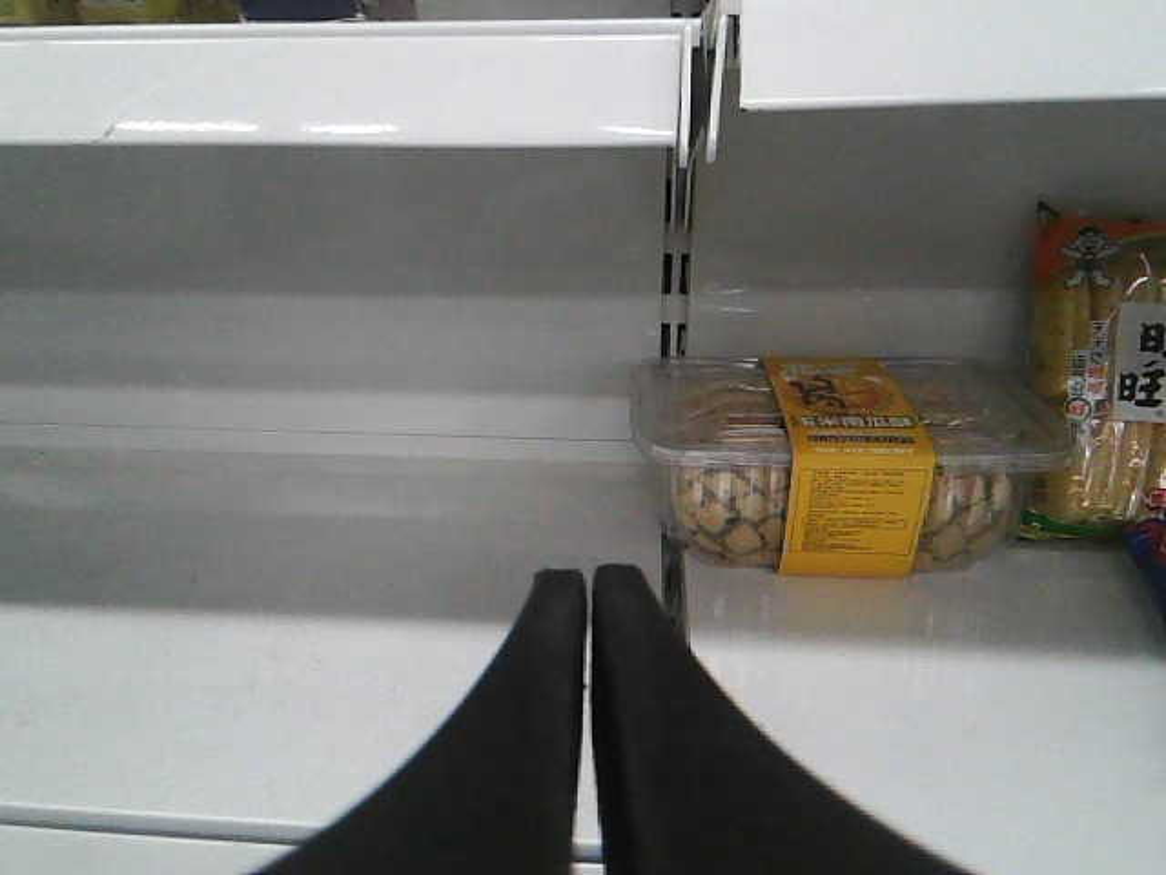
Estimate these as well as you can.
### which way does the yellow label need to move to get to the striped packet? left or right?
right

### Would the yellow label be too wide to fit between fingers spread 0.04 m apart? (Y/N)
Y

